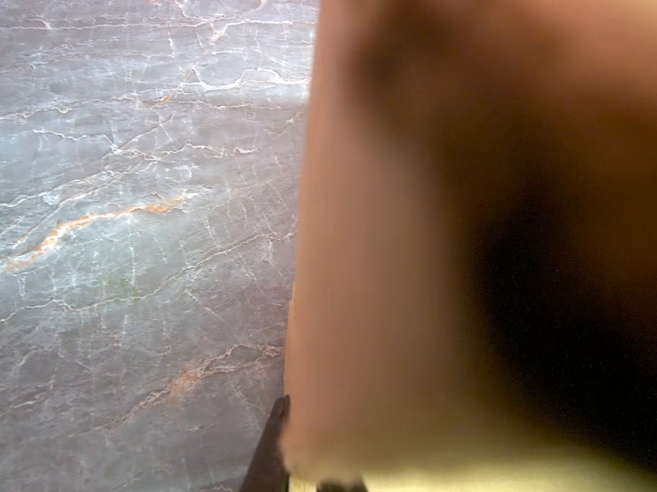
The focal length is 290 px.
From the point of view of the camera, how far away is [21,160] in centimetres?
17.4

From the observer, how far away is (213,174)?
0.635 ft

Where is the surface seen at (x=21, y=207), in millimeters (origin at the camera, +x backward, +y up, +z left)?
(-163, 22, 189)

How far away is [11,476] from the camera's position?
0.388ft

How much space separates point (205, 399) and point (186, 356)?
23 mm

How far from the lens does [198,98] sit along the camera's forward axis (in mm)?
217

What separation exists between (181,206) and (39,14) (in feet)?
0.740

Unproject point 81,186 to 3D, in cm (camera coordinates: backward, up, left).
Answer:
(-17.4, 3.6, 16.0)

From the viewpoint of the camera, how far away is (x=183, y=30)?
24.4cm

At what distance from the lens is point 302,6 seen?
0.280 meters

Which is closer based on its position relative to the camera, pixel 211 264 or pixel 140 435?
pixel 140 435

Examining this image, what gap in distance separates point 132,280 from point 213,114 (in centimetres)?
12.7

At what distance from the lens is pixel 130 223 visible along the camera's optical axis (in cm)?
17.1

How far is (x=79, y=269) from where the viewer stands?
0.155 meters

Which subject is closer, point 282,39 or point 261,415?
point 261,415

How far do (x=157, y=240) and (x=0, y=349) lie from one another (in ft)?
0.293

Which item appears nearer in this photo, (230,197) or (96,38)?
(230,197)
